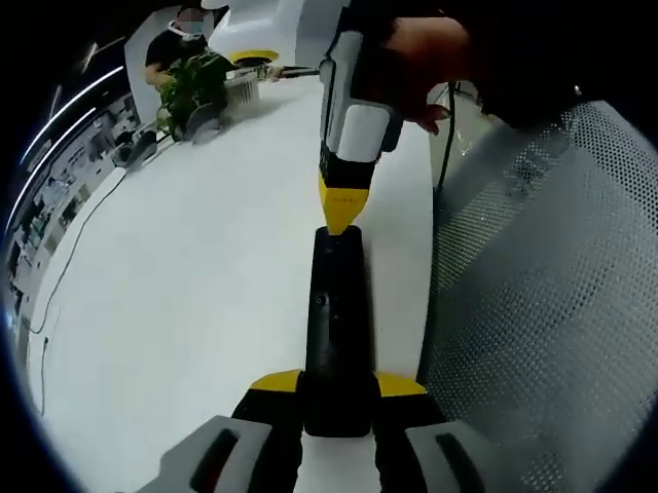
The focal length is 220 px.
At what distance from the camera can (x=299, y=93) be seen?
1.848 ft

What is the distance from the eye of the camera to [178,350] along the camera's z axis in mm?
126

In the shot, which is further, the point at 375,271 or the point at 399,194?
the point at 399,194

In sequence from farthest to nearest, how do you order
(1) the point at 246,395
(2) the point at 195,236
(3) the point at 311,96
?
1. (3) the point at 311,96
2. (2) the point at 195,236
3. (1) the point at 246,395

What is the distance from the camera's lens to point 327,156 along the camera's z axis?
0.106 m

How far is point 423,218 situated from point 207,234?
0.219 metres

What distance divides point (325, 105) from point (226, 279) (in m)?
0.151

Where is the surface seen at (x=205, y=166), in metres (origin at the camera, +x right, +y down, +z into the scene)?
(-0.224, -0.162, 0.283)

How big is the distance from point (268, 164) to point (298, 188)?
82 millimetres

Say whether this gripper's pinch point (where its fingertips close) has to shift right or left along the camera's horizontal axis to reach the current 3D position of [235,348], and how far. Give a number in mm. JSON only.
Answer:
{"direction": "left", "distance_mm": 70}

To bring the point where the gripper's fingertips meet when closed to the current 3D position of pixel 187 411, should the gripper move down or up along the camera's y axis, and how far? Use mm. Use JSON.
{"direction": "down", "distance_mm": 56}

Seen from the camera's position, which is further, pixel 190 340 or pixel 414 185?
pixel 414 185

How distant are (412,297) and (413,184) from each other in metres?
0.145

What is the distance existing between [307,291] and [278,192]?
129 millimetres

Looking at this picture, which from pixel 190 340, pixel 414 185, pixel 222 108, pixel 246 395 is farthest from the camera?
pixel 222 108

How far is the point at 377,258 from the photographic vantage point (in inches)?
6.77

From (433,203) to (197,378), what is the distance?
0.896ft

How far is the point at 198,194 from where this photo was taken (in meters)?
0.237

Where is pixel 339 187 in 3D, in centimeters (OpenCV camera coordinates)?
(0.0, -4.3, 11.5)

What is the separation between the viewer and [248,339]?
13.5cm

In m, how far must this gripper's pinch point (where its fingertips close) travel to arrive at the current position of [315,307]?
0.028

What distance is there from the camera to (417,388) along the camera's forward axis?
0.083 m

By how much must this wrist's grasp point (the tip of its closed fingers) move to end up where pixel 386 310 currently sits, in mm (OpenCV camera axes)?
(34, -18, 22)

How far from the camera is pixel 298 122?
362 mm

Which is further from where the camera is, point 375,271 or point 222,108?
point 222,108

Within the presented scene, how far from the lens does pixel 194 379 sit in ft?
0.377

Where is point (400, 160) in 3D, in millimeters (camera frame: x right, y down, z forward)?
(82, -140, 263)
